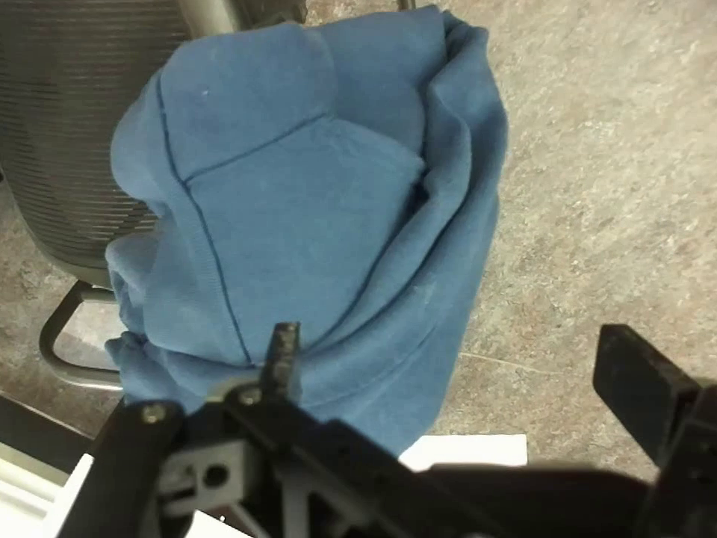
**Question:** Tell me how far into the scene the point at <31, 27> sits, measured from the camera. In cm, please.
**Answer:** 71.7 centimetres

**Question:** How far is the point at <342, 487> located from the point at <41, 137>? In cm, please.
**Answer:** 91.2 centimetres

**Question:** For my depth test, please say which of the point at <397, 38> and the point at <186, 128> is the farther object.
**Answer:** the point at <397, 38>

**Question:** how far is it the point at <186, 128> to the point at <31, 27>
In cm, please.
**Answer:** 68.5 centimetres

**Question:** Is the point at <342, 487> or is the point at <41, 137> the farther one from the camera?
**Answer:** the point at <41, 137>

